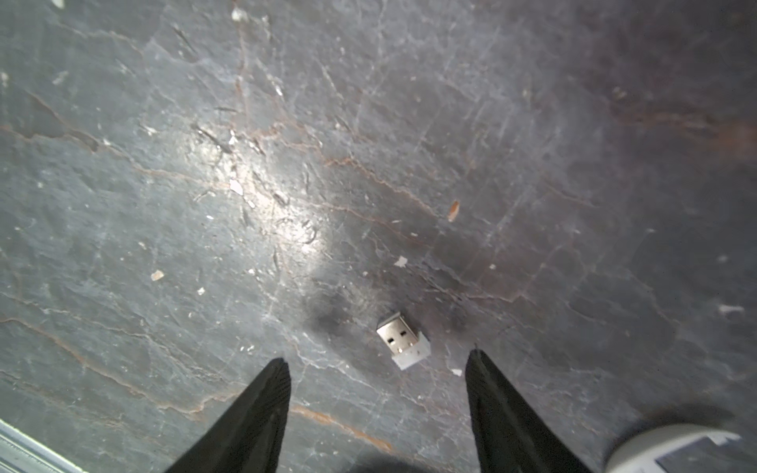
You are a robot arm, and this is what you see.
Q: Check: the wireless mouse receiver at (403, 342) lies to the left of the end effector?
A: no
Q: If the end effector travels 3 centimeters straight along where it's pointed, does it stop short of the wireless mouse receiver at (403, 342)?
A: no
